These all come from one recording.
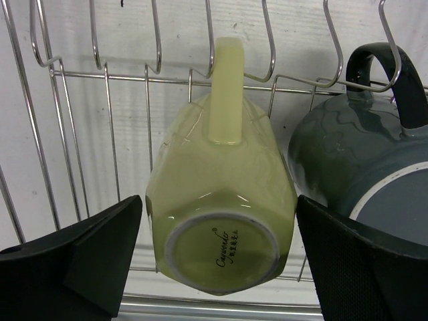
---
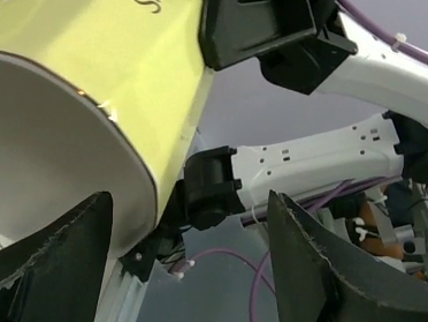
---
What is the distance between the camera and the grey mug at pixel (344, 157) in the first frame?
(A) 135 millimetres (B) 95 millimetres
A
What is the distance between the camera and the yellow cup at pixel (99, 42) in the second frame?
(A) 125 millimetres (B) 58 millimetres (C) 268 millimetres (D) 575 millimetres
A
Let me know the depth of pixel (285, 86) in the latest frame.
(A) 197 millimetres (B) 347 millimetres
B
